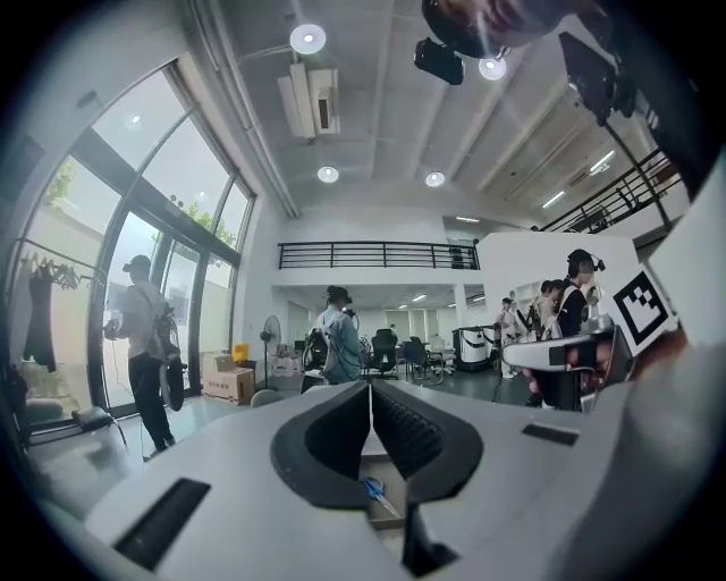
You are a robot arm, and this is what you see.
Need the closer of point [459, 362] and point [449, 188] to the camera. Point [459, 362]
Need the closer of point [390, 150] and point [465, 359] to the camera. Point [465, 359]
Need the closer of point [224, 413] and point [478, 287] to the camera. Point [224, 413]
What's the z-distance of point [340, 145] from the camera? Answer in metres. 3.70 m
